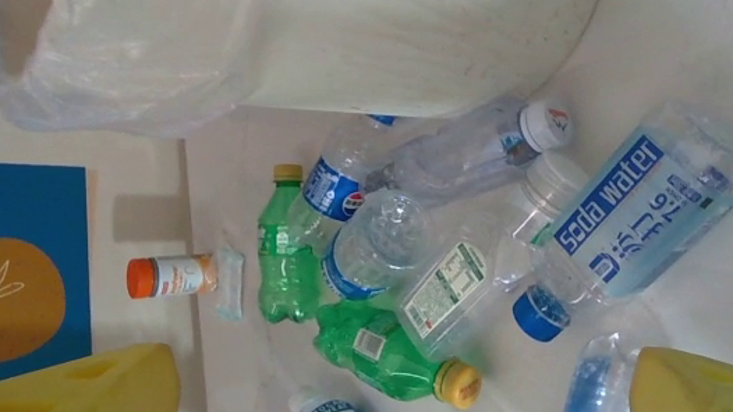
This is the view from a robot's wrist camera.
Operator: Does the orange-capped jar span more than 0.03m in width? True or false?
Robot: True
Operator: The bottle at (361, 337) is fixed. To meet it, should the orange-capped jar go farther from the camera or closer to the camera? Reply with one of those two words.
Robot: Closer
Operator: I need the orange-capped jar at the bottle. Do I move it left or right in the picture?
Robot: Right
